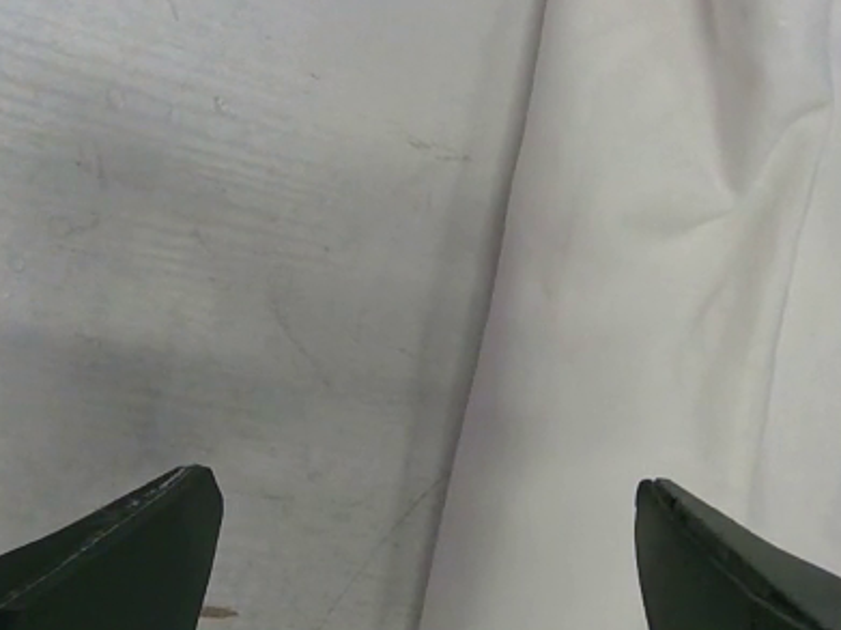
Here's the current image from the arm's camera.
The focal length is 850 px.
- the white cloth seen at (x=816, y=267) L/R of the fingertips: right
- the white cloth seen at (x=816, y=267) along-axis offset from the fingertips: 11 cm
